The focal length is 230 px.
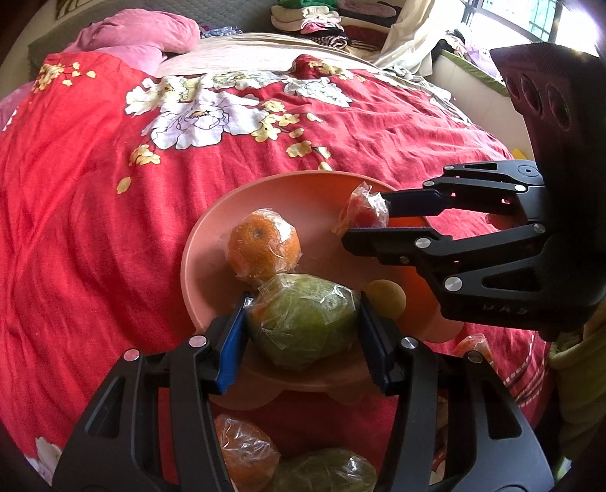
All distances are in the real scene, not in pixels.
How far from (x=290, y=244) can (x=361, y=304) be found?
0.046 meters

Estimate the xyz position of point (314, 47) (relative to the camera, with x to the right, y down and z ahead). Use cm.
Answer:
(4.4, -75.5, 66.7)

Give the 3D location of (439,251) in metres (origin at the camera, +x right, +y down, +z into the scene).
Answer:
(0.058, 0.004, 0.087)

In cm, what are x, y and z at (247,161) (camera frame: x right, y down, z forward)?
(-4.8, -6.9, 18.6)

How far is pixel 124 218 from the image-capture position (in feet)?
0.424

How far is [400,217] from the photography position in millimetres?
151

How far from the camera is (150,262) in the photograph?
117mm

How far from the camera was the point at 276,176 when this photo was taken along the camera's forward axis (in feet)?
0.502

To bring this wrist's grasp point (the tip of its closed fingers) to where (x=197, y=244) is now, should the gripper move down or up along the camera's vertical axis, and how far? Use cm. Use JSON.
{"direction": "up", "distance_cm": 3.3}

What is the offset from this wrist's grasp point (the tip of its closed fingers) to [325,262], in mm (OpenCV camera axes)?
(14, -22, 15)

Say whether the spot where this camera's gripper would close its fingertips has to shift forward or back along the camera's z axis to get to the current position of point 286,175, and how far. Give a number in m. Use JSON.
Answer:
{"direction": "forward", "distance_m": 0.024}

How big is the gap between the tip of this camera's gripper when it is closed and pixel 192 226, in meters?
0.085

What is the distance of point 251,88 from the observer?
11.07 inches

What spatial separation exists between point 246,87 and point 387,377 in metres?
0.372

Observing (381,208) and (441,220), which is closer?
(381,208)

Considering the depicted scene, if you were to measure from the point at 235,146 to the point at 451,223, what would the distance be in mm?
205

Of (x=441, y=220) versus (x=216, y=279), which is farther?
(x=441, y=220)

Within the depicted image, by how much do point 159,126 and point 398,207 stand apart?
253 mm

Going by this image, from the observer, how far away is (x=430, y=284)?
0.089m

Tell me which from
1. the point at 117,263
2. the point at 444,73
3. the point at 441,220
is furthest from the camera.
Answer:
the point at 444,73

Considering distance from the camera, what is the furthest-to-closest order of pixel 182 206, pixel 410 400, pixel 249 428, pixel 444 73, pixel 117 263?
pixel 444 73, pixel 182 206, pixel 117 263, pixel 249 428, pixel 410 400

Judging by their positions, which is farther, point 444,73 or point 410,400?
point 444,73

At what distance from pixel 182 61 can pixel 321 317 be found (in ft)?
2.700

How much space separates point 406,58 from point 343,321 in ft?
5.914

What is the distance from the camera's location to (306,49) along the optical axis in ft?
2.180

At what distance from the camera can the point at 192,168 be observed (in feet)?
0.541

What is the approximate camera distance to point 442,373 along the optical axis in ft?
0.197
